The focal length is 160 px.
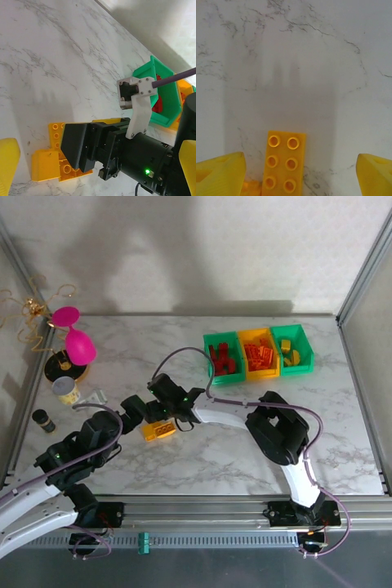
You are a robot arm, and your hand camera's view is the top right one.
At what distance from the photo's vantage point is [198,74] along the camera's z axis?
17.9 centimetres

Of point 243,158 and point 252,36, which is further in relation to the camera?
point 252,36

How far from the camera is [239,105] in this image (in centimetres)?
15.9

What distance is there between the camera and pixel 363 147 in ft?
0.404

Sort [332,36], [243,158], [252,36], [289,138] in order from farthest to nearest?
[252,36], [332,36], [289,138], [243,158]

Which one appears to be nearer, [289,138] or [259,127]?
[289,138]

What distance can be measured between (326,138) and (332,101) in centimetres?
3.1

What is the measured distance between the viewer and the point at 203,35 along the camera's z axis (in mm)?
188

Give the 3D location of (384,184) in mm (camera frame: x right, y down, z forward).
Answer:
(36, 34, 62)

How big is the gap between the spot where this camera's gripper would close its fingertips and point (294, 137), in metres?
0.037

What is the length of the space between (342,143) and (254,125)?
0.080m

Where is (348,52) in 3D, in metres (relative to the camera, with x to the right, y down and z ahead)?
(0.048, -0.040, 0.140)

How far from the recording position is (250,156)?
146mm

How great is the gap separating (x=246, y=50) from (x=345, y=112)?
116 mm

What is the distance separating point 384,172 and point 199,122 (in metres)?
0.169

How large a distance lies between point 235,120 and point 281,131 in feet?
0.170

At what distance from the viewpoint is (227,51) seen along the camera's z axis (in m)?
0.174

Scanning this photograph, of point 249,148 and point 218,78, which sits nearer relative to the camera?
point 249,148

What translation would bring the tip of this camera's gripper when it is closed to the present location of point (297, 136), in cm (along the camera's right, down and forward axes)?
(-0.2, -0.6, 3.6)

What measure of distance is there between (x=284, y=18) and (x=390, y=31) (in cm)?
10.0

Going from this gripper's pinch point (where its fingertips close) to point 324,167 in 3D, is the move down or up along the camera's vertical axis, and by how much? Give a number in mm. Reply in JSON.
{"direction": "down", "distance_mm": 20}

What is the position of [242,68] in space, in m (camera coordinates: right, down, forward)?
(-0.052, -0.031, 0.166)

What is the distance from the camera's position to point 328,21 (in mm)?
150

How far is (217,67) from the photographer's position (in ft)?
0.571

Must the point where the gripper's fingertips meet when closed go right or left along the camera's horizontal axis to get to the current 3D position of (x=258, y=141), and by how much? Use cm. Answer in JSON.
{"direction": "left", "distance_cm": 3.6}

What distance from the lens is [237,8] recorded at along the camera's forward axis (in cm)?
18.2

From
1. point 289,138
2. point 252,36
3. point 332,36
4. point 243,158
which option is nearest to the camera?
point 243,158
